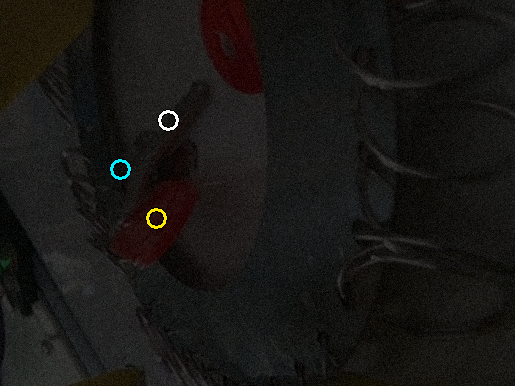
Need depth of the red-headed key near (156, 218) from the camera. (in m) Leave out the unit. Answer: 0.125
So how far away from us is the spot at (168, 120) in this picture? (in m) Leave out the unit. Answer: 0.126
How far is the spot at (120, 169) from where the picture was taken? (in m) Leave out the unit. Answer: 0.158
